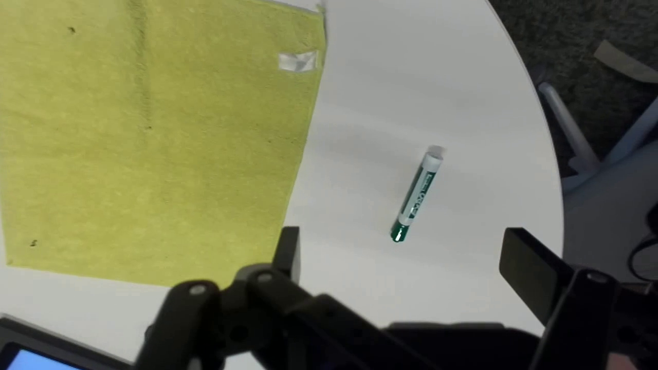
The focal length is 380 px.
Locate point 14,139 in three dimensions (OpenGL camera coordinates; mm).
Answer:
(-329, 49, -392)

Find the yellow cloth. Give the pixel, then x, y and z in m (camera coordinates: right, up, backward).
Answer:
[154,153], at (-0.190, 0.036, -0.408)

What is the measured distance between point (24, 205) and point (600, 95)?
144.4 centimetres

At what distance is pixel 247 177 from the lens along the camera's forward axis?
0.426m

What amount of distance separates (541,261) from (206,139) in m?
0.350

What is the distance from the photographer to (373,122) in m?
0.403

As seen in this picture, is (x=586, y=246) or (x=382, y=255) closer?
(x=382, y=255)

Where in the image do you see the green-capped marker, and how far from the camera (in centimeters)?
[417, 195], 43.8 centimeters

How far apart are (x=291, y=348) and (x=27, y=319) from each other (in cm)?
60.0

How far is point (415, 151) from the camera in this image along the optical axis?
16.63 inches

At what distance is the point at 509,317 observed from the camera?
562mm

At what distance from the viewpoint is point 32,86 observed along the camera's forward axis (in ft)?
1.205

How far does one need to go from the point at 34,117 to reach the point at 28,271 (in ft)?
0.714

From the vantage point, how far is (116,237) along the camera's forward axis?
1.503 feet

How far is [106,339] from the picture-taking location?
1.781ft

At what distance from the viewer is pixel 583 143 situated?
1.067 meters

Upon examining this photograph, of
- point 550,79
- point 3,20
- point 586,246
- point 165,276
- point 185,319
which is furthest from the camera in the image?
point 550,79

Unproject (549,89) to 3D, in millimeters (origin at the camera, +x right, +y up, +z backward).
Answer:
(626, 279, -1079)

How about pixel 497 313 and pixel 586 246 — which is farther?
pixel 586 246
